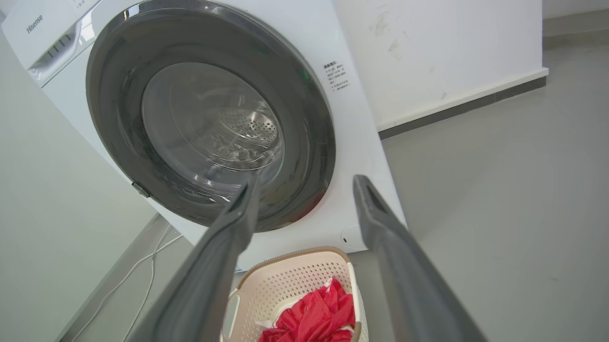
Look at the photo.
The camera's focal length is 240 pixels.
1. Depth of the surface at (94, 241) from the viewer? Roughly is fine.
108 cm.
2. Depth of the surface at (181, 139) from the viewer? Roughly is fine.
54 cm.
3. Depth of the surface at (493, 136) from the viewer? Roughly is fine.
81 cm.
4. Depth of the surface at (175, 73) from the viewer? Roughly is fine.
43 cm.
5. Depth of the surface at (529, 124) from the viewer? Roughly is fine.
77 cm.
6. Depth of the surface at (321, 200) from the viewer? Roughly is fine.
55 cm.
